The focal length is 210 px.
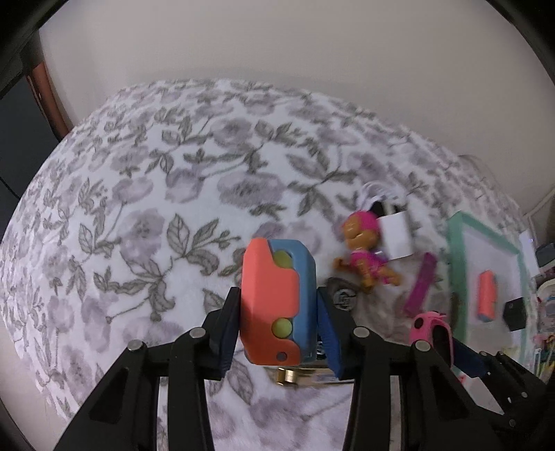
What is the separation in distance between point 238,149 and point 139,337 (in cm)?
25.4

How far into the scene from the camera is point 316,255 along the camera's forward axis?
0.207 m

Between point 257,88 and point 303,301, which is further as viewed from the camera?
point 257,88

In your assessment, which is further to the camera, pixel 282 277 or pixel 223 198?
pixel 223 198

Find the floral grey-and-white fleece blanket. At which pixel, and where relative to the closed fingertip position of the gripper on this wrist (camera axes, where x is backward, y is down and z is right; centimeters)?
[139, 208], offset (-8.8, -7.1, -16.7)

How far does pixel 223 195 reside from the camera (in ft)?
0.760

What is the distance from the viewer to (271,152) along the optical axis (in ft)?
0.876

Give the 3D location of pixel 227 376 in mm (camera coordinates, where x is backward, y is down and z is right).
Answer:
(-152, 118, -42)

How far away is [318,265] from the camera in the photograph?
0.203 meters

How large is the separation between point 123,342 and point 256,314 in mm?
162

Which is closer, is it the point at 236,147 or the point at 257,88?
the point at 236,147

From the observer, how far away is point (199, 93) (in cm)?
34.5

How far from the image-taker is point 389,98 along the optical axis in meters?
0.332

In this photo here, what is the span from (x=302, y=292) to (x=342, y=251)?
0.382 ft

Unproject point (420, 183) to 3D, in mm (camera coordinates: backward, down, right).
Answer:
(-266, -85, 220)

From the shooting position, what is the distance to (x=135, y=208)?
21.8cm

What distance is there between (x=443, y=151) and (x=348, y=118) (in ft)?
0.756

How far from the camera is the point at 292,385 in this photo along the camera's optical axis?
0.500 ft
